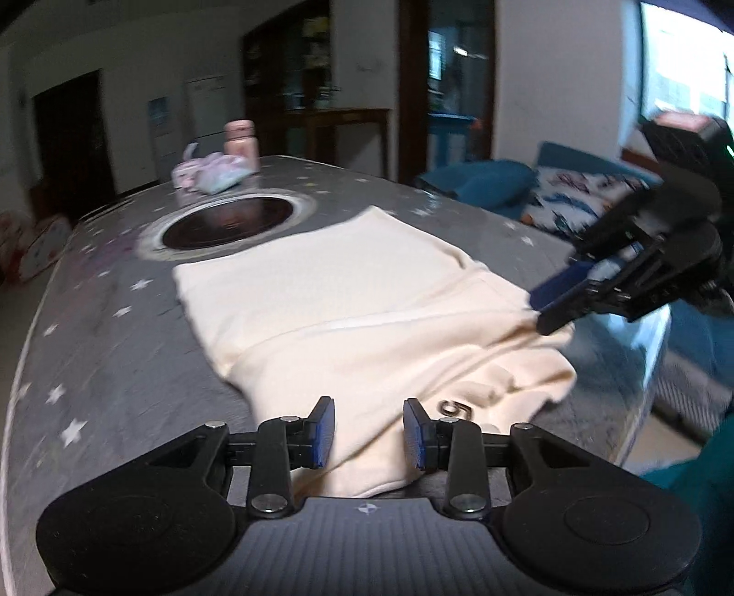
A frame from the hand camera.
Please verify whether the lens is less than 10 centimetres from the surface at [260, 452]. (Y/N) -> Y
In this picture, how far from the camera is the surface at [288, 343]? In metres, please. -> It's about 0.218 metres away.
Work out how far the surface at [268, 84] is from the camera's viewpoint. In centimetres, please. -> Maybe 347.6 centimetres.
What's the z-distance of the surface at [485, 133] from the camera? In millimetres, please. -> I'd say 1820 millimetres.
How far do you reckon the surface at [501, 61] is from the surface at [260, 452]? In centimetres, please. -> It's about 223.4 centimetres.
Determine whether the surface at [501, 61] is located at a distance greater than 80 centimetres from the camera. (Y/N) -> Y
